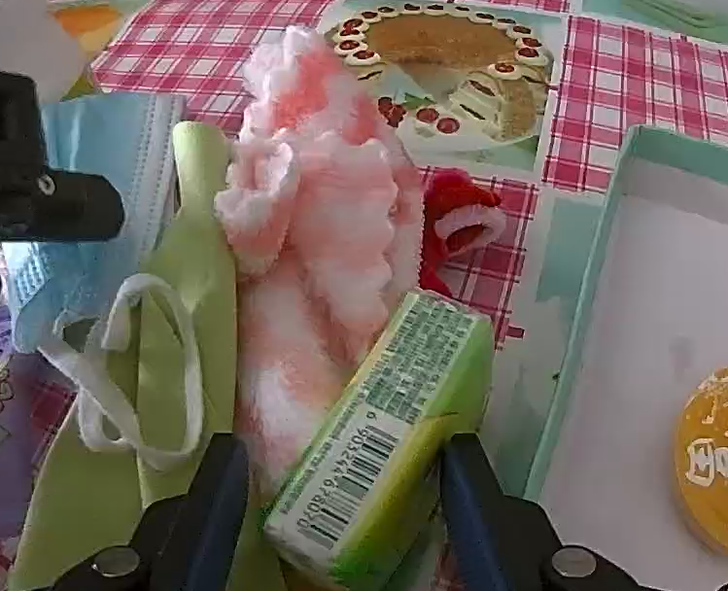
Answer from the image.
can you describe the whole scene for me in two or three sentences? a dark gripper is reaching over a table with a pink checked covering that has food pictures printed on it. there's a pile of soft things, including a fluffy pink and white cloth, a light green cloth and a blue face mask, with a green barcoded pack near the gripper's jaws. on the right is a shallow tray with a teal rim holding a round orange object with white markings.
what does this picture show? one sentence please a gripper's view of a cluttered table with cloths, a face mask, a green barcoded pack and a shallow tray on a checked tablecloth.
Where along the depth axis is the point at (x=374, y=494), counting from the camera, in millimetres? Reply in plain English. Estimated at 105 mm.
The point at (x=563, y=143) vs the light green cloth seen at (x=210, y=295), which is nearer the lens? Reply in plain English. The light green cloth seen at (x=210, y=295), it seems.
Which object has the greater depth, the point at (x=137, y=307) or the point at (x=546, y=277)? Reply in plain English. The point at (x=546, y=277).
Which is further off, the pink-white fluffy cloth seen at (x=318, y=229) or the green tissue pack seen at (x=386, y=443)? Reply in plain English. The pink-white fluffy cloth.
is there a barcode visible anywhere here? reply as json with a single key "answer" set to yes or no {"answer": "yes"}
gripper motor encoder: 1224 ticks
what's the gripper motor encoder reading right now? 1224 ticks
